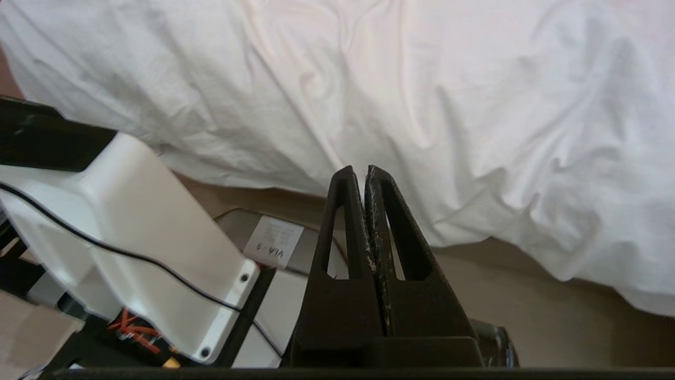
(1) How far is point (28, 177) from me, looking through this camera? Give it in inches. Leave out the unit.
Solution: 10.0
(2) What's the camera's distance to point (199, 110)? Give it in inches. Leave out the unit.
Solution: 20.8
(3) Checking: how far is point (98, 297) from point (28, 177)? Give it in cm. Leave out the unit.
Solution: 18.8
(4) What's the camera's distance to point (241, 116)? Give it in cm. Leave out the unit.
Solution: 48.7
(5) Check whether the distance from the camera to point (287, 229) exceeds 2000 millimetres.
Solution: no
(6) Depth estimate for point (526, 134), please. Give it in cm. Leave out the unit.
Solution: 37.8
